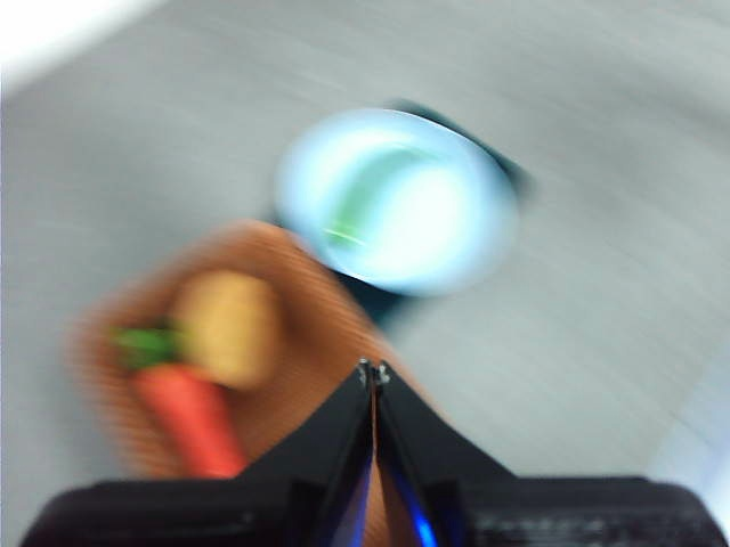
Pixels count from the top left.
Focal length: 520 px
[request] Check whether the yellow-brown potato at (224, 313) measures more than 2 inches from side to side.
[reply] yes
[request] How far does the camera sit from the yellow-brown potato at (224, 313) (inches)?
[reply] Depth: 16 inches.
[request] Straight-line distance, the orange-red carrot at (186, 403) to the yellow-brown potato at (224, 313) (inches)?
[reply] They're about 3 inches apart.
